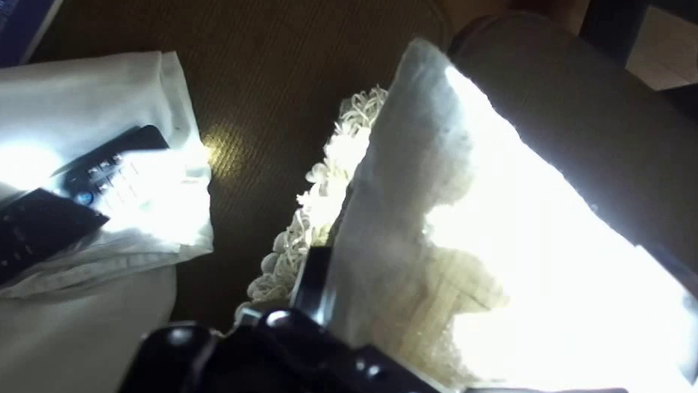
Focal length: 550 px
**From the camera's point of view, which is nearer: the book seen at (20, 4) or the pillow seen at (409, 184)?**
pillow

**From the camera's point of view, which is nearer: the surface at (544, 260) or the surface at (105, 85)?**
surface at (544, 260)

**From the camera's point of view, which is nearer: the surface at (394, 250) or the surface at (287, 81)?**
surface at (394, 250)

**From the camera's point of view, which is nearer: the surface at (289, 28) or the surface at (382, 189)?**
surface at (382, 189)

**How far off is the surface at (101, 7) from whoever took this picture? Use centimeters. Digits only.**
41.1

